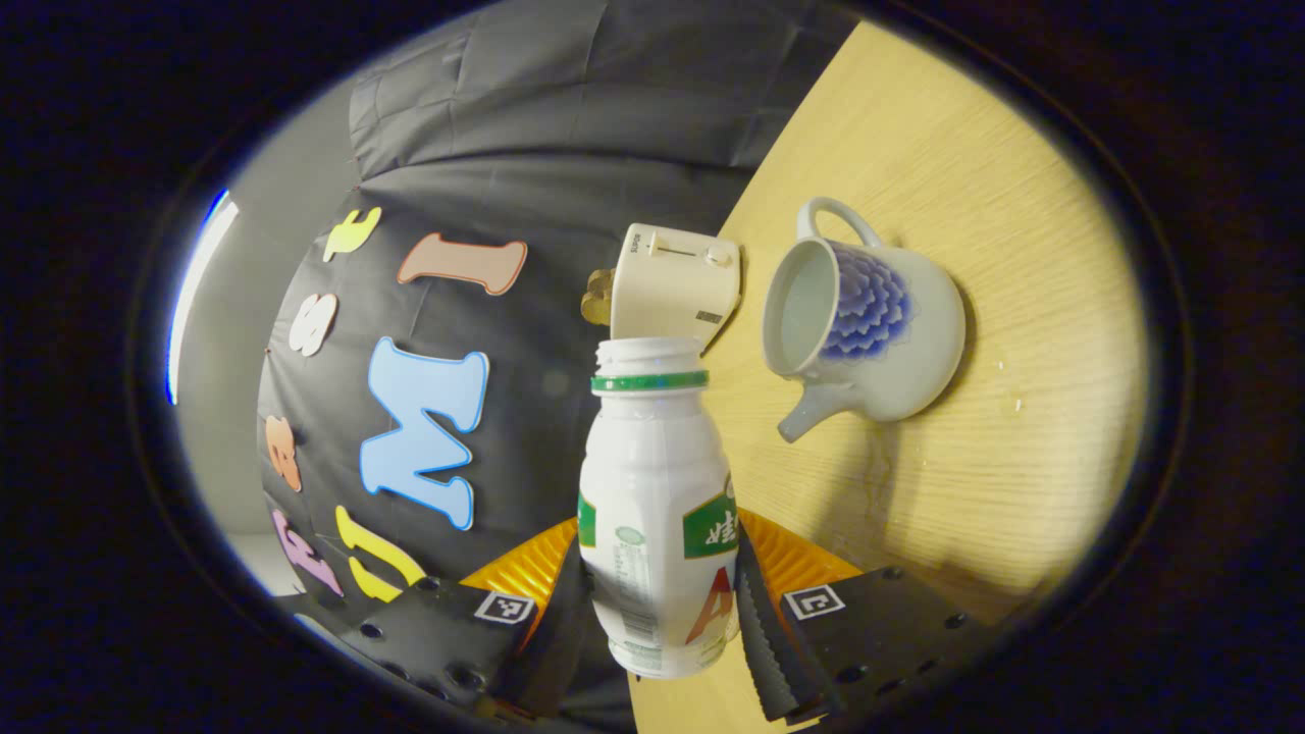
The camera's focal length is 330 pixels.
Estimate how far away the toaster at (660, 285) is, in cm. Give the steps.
True size ≈ 16.4 cm
Opposite edges: (611, 279), (740, 295)
Size in the image = √((740 − 611)² + (295 − 279)²) = 130 px
Distance from the camera = focal length × true size ÷ size in the image = 330 × 16.4 ÷ 130 = 41.6 cm
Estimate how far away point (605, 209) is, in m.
0.671
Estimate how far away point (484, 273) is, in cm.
60.1
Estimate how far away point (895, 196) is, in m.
0.133
